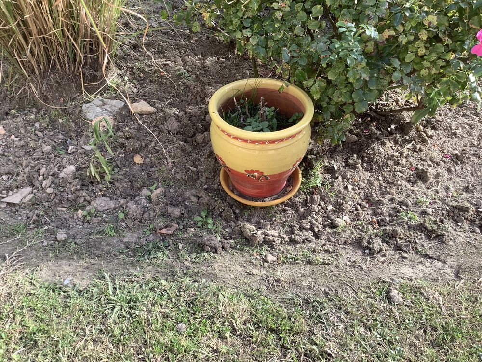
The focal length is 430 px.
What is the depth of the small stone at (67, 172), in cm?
174.3
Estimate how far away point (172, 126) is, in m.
2.092
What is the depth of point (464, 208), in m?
1.562
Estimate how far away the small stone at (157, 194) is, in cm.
164.2
